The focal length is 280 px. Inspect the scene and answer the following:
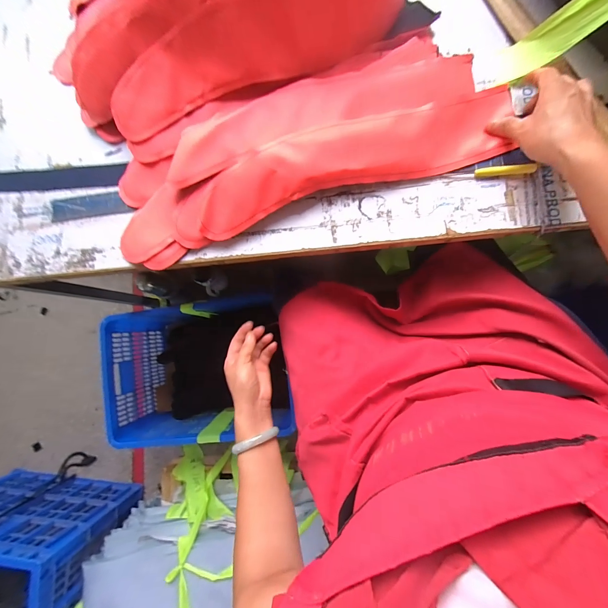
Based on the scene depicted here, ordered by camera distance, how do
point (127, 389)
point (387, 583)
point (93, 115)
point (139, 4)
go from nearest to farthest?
1. point (387, 583)
2. point (139, 4)
3. point (93, 115)
4. point (127, 389)

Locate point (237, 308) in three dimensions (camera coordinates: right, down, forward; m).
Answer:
(-0.251, 0.015, 1.068)

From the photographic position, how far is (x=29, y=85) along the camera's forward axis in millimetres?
499

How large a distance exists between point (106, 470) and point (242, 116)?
4.588 ft

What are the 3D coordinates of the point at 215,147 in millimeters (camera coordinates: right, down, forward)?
(-123, -219, 397)

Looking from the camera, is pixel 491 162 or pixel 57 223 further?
pixel 57 223

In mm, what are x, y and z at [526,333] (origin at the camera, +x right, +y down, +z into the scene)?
(295, 40, 377)

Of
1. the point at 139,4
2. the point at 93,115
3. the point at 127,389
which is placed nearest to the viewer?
the point at 139,4

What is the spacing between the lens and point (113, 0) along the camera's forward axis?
377mm

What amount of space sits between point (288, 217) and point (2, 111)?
0.560m

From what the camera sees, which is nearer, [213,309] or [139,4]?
[139,4]

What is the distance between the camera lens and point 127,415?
942mm

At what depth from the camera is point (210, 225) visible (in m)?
0.408

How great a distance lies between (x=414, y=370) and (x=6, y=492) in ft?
4.913

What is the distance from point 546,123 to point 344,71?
0.856 ft

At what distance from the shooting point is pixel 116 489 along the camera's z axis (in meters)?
1.087

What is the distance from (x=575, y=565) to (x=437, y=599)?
0.266 ft

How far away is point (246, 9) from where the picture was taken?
35.5 cm

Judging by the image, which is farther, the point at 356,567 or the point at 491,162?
the point at 491,162

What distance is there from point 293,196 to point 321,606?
0.414 metres

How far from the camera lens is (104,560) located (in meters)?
0.872

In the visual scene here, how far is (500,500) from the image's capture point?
179 millimetres

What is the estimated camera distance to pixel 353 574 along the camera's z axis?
20.5cm
